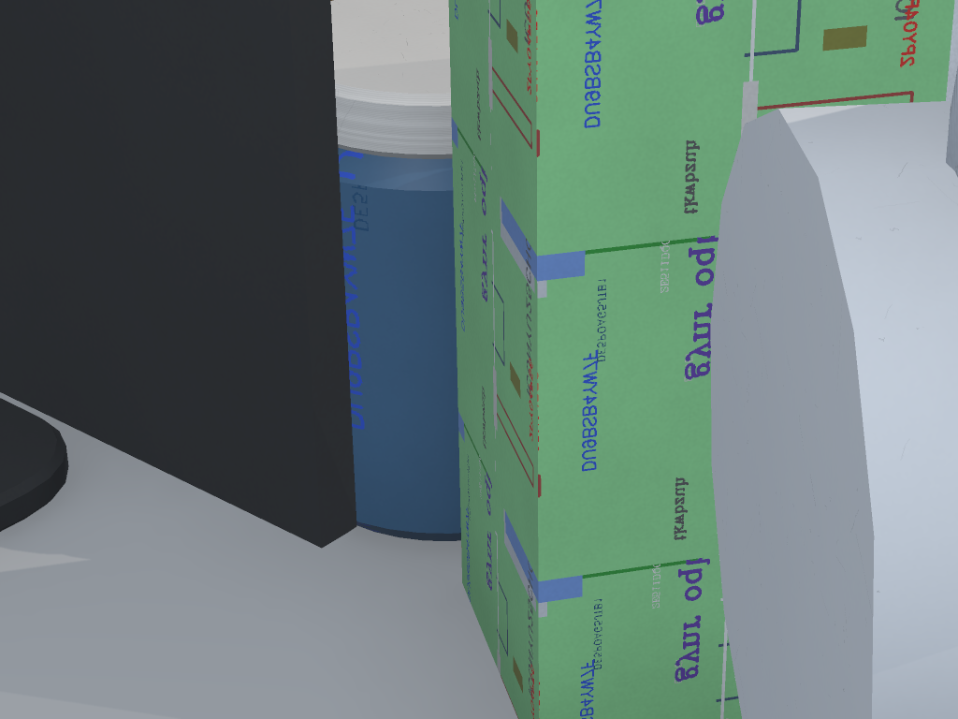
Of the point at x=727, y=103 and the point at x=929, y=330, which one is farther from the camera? the point at x=727, y=103
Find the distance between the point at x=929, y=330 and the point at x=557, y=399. approximately 0.155 m
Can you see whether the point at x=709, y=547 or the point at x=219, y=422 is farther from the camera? the point at x=709, y=547
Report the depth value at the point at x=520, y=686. approximately 0.440 m
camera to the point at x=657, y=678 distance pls approximately 0.429 m
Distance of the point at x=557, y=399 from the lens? approximately 0.394 m
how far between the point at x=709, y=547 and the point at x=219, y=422 approximately 0.116 m
